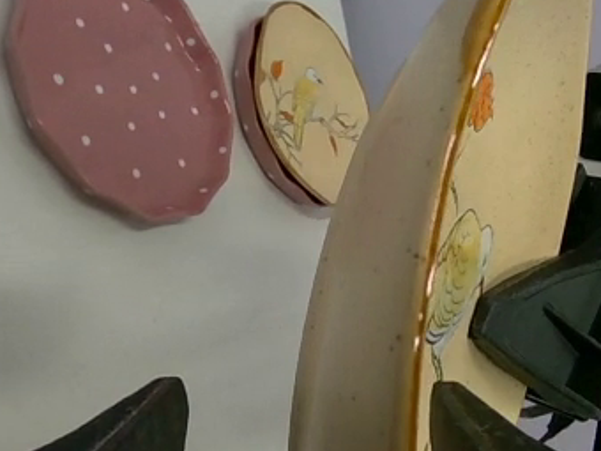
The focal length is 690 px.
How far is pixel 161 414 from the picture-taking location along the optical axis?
127 mm

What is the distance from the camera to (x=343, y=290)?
12.9 cm

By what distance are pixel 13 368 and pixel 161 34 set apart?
0.284 meters

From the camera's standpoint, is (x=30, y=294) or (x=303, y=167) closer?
(x=30, y=294)

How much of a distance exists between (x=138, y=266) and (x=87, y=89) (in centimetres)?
12.1

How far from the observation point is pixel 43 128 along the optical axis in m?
0.435

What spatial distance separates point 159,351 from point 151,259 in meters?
0.066

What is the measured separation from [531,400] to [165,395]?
0.594ft

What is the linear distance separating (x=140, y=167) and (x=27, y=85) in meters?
0.094

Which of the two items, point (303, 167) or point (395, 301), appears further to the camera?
point (303, 167)

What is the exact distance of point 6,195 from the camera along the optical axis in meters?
0.415

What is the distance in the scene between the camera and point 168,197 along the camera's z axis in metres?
0.516

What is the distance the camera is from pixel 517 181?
0.679 ft

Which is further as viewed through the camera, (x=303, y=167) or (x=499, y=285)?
(x=303, y=167)

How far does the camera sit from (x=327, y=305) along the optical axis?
0.445 ft

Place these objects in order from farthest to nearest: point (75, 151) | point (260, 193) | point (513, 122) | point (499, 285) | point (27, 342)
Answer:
1. point (260, 193)
2. point (75, 151)
3. point (27, 342)
4. point (499, 285)
5. point (513, 122)

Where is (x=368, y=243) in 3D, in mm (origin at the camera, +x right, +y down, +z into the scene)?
(12, 3, 125)

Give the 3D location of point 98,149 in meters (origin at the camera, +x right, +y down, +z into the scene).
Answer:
(-0.133, -0.049, 0.471)

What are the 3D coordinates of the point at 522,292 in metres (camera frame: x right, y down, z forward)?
(0.070, 0.021, 0.214)

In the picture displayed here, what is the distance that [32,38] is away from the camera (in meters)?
0.451

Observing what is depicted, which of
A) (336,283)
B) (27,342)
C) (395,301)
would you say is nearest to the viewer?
(395,301)

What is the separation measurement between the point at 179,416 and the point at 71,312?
0.311 m

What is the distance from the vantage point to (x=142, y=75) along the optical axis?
524mm
